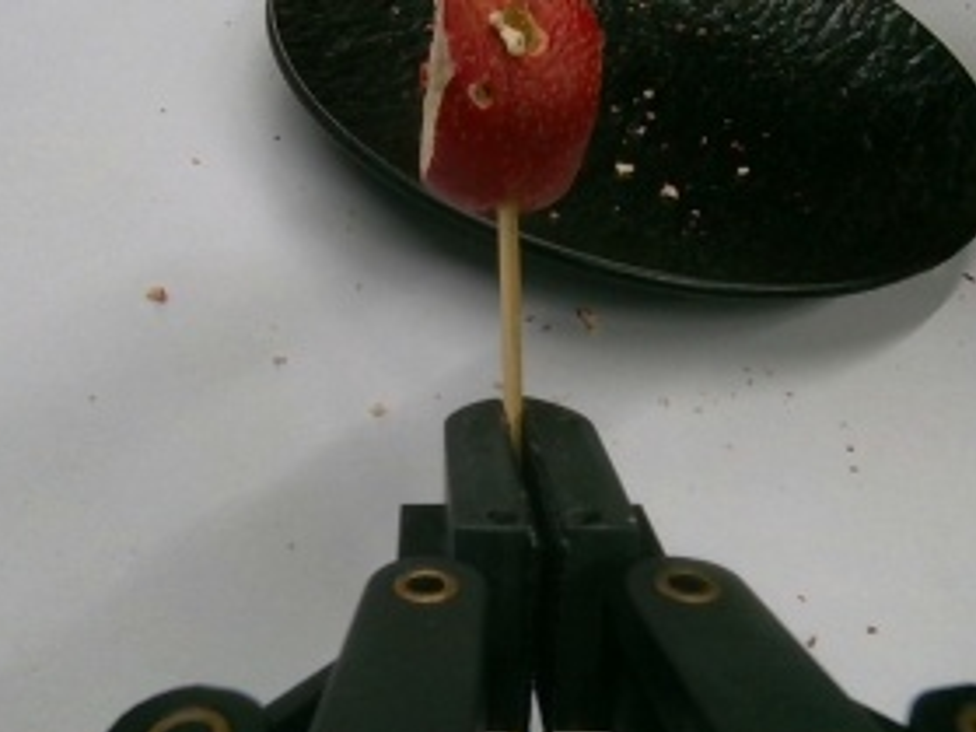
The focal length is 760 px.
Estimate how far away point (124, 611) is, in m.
0.125
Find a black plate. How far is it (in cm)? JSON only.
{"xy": [795, 120], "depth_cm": 22.4}
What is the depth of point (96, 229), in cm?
17.6
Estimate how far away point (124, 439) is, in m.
0.144
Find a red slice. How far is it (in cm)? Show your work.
Position in the image: (512, 71)
Endpoints: (425, 105), (596, 105)
Apparent size = 596 - 425 = 171 px
Real size ≈ 1.9 cm
Depth = focal length · real size / apparent size = 760 · 1.9 / 171 = 8.4 cm
